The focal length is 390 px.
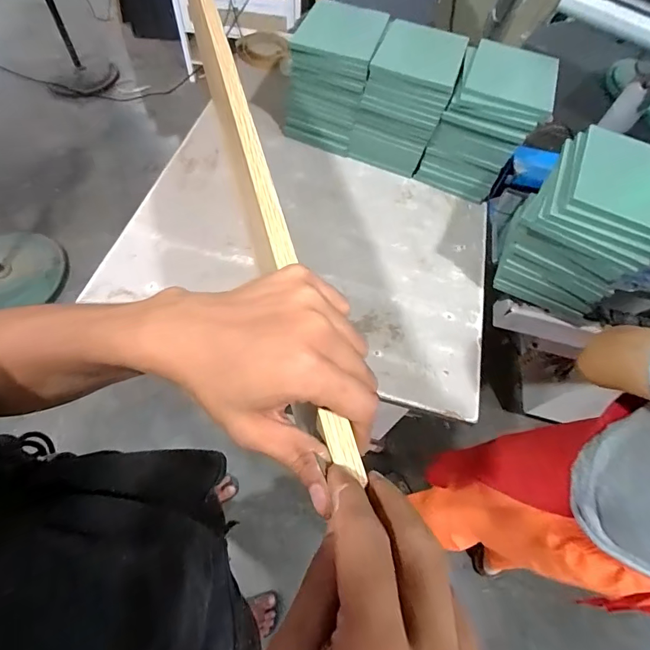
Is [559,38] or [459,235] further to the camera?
[559,38]

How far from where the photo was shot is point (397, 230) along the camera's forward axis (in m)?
0.788

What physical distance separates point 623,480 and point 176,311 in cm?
56.9

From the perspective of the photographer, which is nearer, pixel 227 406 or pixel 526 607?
pixel 227 406

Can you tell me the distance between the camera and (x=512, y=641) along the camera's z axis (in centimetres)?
132.2

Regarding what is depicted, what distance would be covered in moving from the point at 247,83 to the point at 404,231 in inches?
24.70

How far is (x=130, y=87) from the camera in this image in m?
2.279

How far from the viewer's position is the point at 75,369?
0.274 m

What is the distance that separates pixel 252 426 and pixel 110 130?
2326 millimetres

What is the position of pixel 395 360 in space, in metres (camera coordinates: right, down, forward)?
(0.118, 0.056, 0.675)

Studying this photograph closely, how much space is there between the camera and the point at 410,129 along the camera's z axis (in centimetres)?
76.5

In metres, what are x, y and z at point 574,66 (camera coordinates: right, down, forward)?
(0.742, -0.773, 1.119)

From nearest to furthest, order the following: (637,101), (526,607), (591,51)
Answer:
(637,101), (591,51), (526,607)

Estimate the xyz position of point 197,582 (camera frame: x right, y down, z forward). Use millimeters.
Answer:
(-139, 276, 454)

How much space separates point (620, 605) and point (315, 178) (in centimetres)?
90.6

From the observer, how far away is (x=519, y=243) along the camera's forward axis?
0.641 metres

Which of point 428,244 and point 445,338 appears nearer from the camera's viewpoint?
point 445,338

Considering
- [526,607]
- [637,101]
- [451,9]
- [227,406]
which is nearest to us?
[227,406]

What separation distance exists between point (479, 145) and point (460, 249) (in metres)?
0.202

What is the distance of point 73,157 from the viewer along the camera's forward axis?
1935 millimetres

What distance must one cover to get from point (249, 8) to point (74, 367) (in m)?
2.252

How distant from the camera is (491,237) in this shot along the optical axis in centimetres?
84.4

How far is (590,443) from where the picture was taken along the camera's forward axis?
0.586m
